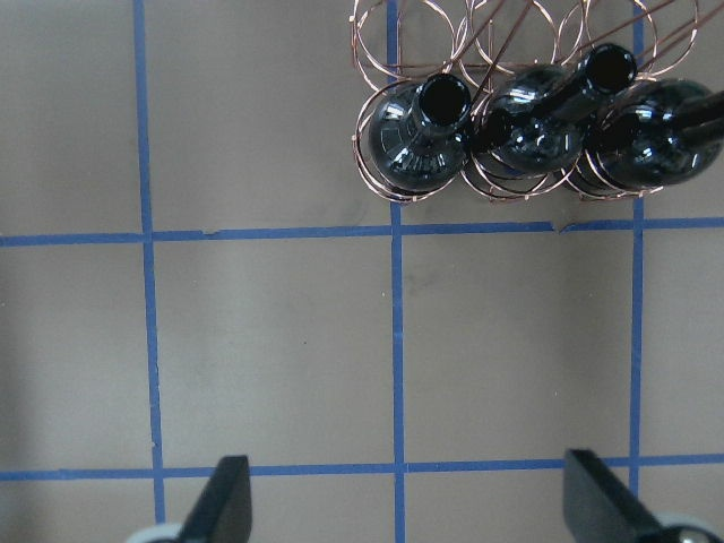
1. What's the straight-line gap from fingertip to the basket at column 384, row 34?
It's 44.5 cm.
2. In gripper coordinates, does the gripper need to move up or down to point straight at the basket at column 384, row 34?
It's up in the gripper's frame.
